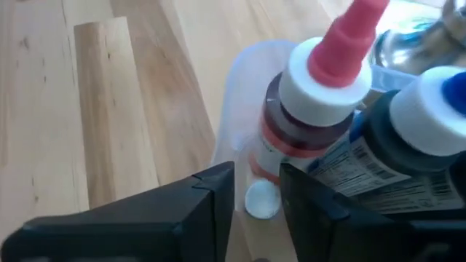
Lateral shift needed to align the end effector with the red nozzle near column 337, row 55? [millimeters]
Right by 15 millimeters.
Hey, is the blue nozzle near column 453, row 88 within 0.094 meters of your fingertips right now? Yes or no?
Yes.
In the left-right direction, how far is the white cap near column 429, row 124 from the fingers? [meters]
Right by 0.048 meters.
